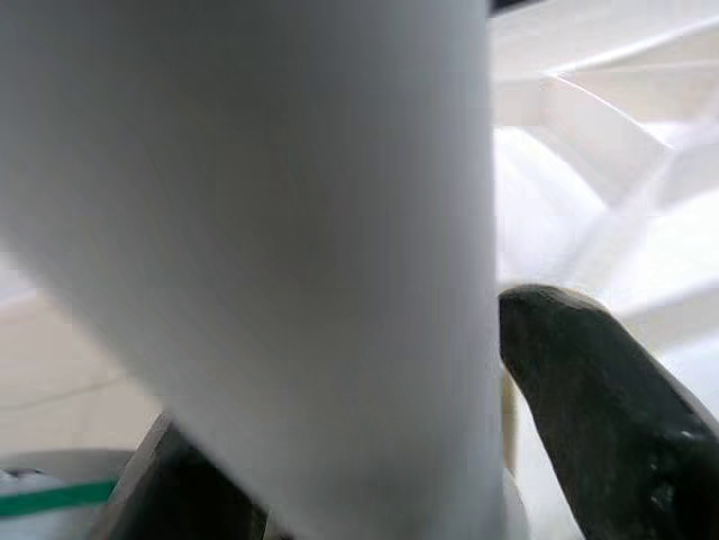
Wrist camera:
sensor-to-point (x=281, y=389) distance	2.4 inches.
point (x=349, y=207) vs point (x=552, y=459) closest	Point (x=349, y=207).
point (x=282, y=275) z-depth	2.1 inches.
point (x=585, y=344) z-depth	2.7 inches.
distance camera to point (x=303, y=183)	1.9 inches.
